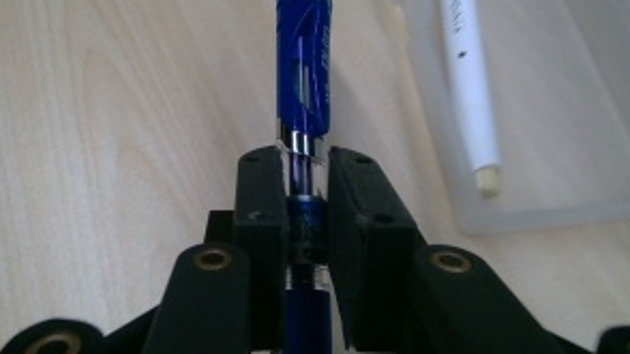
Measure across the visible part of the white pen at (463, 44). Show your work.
Physical size ≈ 1.1 cm
Endpoints: (447, 47), (480, 42)
Size in pixels = √((480 - 447)² + (47 - 42)²) = 33 px
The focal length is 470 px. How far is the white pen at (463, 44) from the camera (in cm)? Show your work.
Distance = focal length × physical size / size in pixels = 470 × 1.1 / 33 = 15.7 cm
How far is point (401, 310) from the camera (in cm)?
6.8
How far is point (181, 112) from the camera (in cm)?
16.4
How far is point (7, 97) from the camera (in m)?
0.167
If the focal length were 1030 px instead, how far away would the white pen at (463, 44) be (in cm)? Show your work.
Distance = focal length × physical size / size in pixels = 1030 × 1.1 / 33 = 34.3 cm
